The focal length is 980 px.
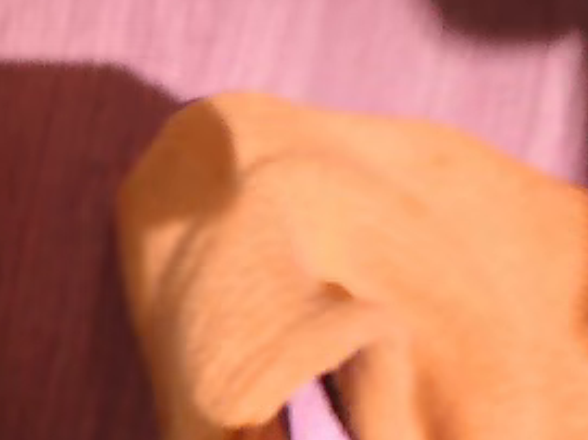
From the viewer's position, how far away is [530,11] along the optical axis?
0.211 m

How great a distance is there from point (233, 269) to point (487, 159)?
2.58 inches

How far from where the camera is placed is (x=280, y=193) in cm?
16.9

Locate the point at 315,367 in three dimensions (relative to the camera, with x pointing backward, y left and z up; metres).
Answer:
(-0.140, -0.003, -0.021)

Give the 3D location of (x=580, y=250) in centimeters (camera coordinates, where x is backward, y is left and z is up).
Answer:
(-19.4, -5.3, -0.6)

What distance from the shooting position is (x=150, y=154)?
185mm

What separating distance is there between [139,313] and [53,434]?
3.7cm

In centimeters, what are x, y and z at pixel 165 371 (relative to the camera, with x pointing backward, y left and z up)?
(-15.3, 2.0, -2.4)

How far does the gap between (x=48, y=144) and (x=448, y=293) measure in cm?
8.5

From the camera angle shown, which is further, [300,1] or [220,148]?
[300,1]

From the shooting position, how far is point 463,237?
0.621 feet

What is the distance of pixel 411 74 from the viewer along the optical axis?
20.7 centimetres

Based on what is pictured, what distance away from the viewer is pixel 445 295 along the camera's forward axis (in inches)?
7.24

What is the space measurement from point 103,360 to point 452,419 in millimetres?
68

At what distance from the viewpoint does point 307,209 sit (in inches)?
6.74

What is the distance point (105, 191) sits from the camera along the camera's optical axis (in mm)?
199

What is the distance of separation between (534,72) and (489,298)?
0.050 m

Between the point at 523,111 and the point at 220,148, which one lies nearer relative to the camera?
the point at 220,148

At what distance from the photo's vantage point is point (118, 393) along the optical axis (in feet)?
0.626

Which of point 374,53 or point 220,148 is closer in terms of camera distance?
point 220,148

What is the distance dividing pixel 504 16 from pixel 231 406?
113 mm
